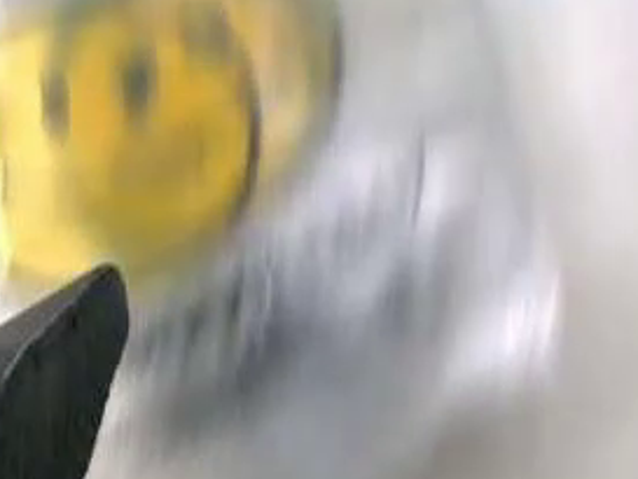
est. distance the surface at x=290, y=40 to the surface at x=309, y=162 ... 5 cm
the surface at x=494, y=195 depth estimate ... 42 cm
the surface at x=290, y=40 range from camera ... 41 cm
